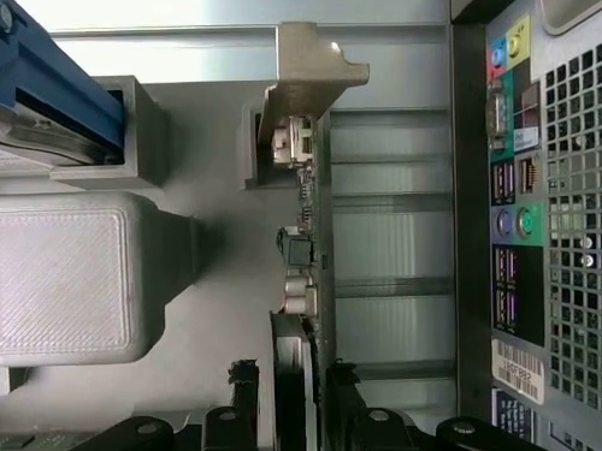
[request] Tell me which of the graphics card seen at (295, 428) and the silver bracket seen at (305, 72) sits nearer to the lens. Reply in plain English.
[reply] The nearer one is the silver bracket.
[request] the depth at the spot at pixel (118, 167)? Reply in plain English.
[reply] 0.172 m from the camera.
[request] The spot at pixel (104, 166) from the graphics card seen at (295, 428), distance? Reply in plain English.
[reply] approx 0.115 m
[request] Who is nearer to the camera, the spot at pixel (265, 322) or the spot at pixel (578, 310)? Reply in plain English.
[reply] The spot at pixel (578, 310) sits closer.
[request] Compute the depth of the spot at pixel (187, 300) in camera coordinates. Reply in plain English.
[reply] About 0.213 m.
